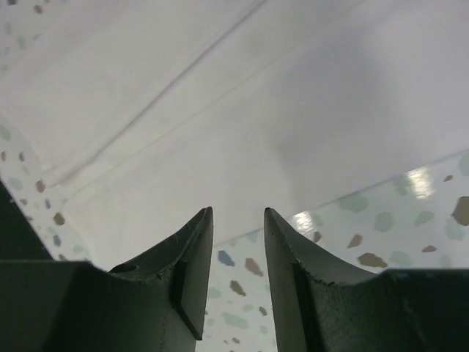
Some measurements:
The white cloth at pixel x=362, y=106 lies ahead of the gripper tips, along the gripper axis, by 72 millimetres.
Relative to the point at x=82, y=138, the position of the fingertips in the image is lower.
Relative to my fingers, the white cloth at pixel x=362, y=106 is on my right.
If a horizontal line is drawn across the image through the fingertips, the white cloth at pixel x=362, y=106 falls above it.
